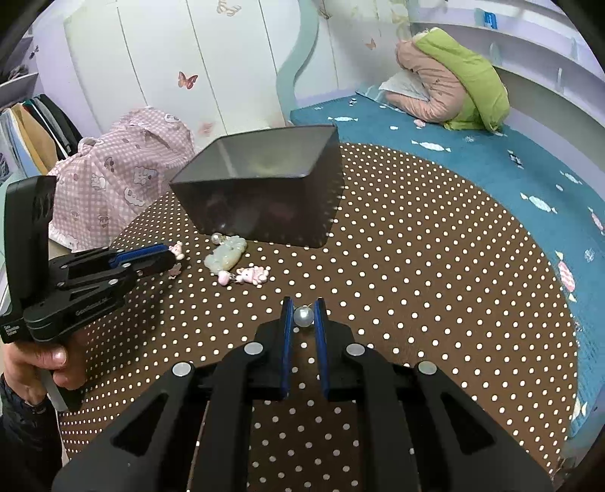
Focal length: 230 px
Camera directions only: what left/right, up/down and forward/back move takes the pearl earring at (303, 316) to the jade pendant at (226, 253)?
2.7 in left, 1.3 in up and 2.8 in forward
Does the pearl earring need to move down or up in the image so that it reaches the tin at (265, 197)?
Up
